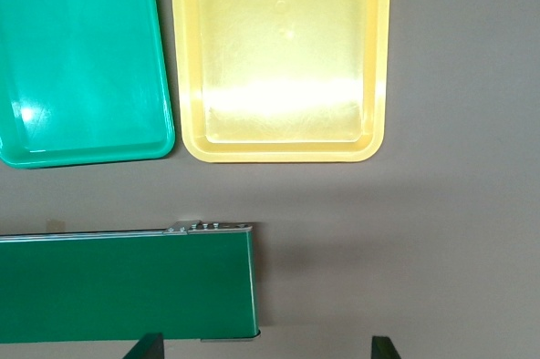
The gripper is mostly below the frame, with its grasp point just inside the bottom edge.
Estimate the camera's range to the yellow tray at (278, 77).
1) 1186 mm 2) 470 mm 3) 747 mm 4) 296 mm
2
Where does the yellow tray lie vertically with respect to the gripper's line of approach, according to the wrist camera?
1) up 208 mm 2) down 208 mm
1
